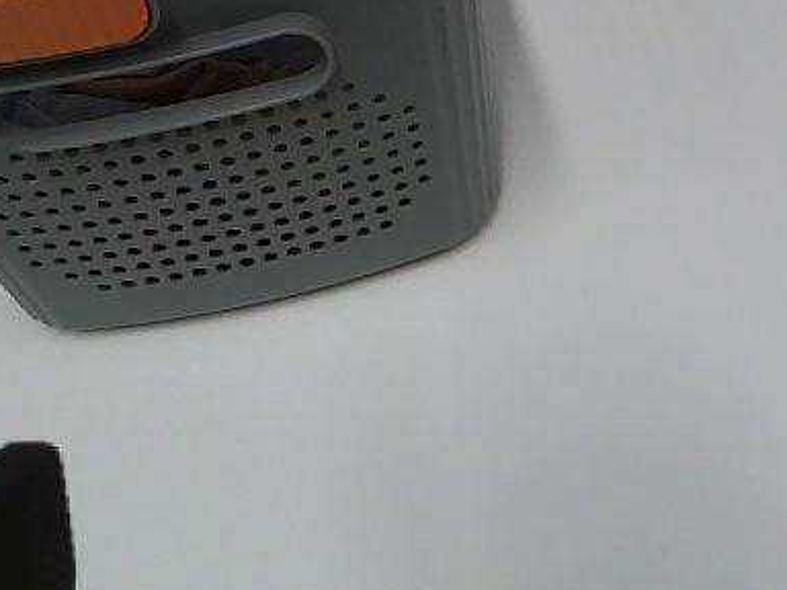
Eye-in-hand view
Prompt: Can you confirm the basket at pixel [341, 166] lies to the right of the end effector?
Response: no

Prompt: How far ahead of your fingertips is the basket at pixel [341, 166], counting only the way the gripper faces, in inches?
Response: roughly 11.1 inches

